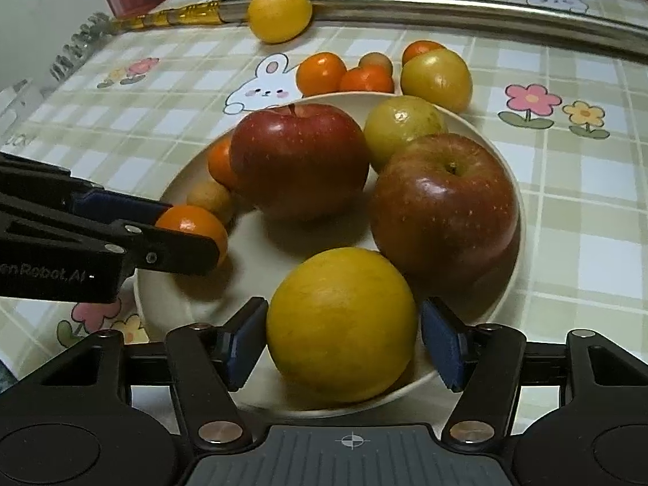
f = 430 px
Q: How wide is the lemon at x=343, y=316 where the fingers would close on it?
A: Around 49mm, I'd say.
Q: Check whether the width of the red apple at x=298, y=159 is under 44mm.
A: nope
Q: Say which is nearer to the lens: the red apple at x=298, y=159 or the lemon at x=343, y=316.
A: I'd say the lemon.
